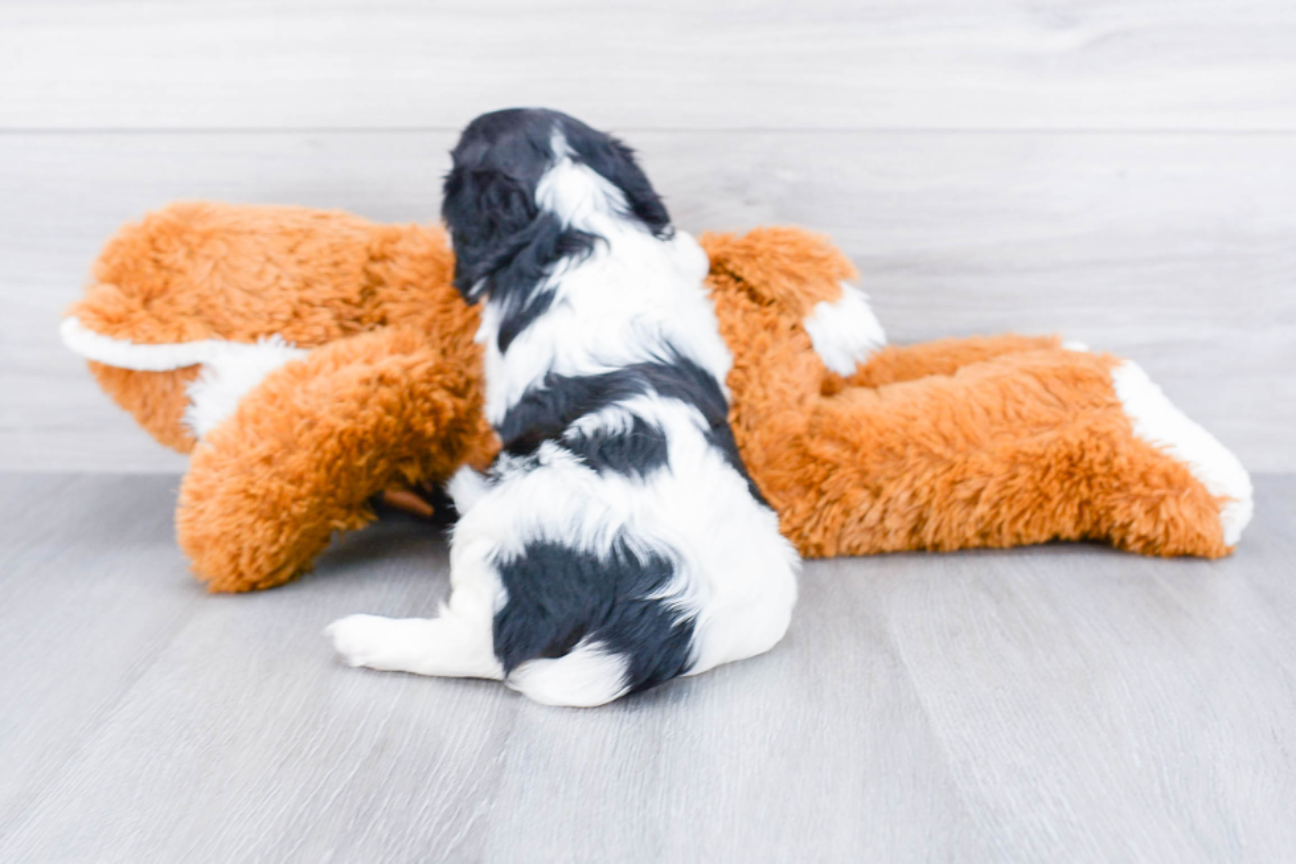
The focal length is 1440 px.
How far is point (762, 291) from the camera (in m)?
0.704
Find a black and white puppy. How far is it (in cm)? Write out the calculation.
Position in the image: (589, 438)
Endpoints: (562, 115), (610, 697)
Size in the image = √((610 − 562)² + (697 − 115)²) = 584 px
True size ≈ 24.1 cm
Distance = focal length × true size / size in the image = 1440 × 24.1 / 584 = 59.4 cm
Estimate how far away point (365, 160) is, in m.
0.793
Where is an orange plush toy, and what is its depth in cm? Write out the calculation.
Position in the image: (808, 393)
Endpoints: (70, 345), (1245, 473)
Size in the image = √((1245 − 70)² + (473 − 345)²) = 1182 px
True size ≈ 57.2 cm
Distance = focal length × true size / size in the image = 1440 × 57.2 / 1182 = 69.7 cm
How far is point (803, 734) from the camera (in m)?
0.555
